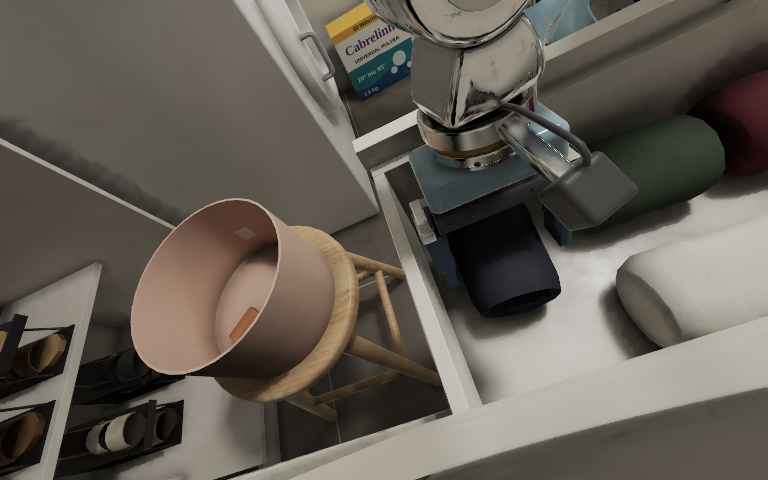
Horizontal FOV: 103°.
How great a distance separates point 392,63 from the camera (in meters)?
1.259

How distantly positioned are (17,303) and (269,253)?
87.3 centimetres

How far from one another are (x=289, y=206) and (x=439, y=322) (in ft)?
2.564

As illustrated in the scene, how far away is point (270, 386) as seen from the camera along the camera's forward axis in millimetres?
447

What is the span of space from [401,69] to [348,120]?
322mm

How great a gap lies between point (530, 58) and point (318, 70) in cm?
68.1

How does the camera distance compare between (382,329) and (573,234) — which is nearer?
(573,234)

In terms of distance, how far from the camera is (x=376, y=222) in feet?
3.472

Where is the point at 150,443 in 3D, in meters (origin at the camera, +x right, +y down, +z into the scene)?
(-0.587, 0.512, 0.774)

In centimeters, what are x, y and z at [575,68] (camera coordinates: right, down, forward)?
(15.6, -14.0, 25.1)

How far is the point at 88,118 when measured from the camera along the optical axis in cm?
56.8

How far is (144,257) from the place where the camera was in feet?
2.775

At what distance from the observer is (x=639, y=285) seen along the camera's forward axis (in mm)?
237

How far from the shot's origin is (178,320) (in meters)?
0.461

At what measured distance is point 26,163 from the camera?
0.553m

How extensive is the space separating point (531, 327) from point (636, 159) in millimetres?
174

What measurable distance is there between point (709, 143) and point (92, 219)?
1.024 m

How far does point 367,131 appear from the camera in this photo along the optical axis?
4.148 ft

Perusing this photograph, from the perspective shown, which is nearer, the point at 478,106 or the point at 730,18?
the point at 478,106

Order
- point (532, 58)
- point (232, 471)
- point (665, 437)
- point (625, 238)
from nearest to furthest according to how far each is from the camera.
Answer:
point (665, 437) → point (532, 58) → point (625, 238) → point (232, 471)

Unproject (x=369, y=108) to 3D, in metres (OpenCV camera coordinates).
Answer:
(-0.062, -0.564, 1.320)

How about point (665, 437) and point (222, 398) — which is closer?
point (665, 437)

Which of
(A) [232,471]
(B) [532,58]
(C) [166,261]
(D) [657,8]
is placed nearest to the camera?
(B) [532,58]
